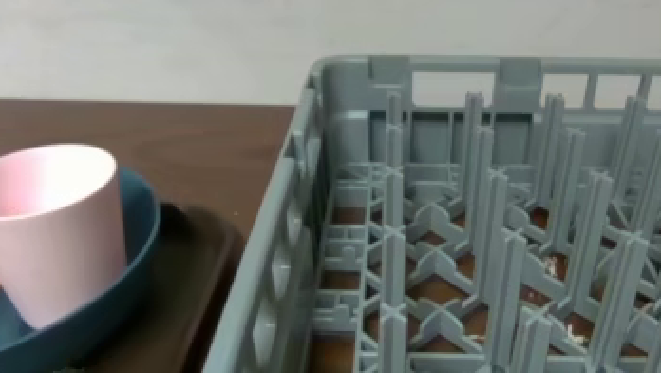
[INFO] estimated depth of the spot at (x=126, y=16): 59.8cm
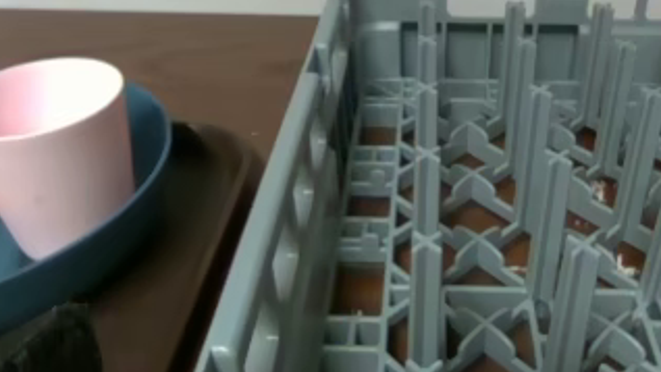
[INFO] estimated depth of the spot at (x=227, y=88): 51.2cm
